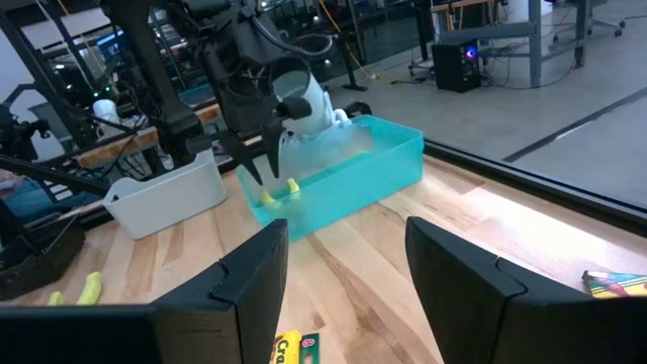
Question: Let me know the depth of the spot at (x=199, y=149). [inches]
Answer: That's 17.6 inches.

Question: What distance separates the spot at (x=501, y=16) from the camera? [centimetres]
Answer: Somewhere near 305.6 centimetres.

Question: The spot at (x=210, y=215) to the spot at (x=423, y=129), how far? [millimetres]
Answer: It's about 2540 millimetres.

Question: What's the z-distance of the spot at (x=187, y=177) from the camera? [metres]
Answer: It's 0.558 metres away.

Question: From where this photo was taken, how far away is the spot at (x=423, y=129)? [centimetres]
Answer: 282.7 centimetres or so.

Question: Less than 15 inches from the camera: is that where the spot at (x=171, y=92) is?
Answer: nope

